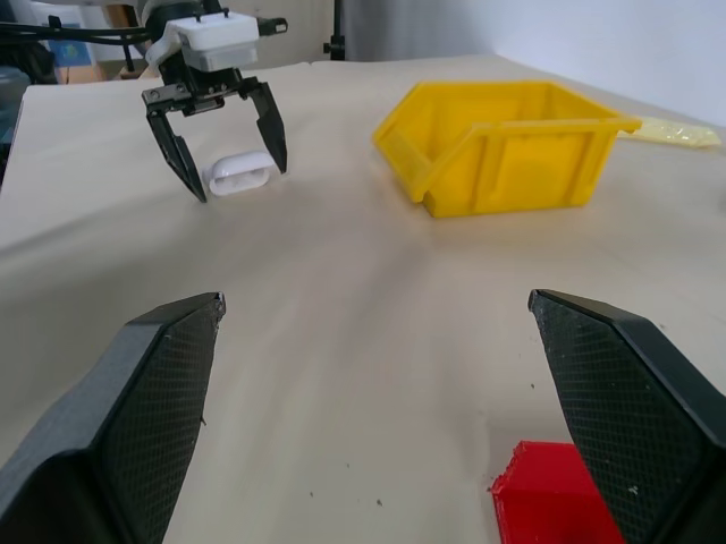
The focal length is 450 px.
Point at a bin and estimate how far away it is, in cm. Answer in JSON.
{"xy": [470, 147], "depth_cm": 31.8}
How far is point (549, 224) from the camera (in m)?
0.38
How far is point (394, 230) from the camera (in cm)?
35.9
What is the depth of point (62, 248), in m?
0.32
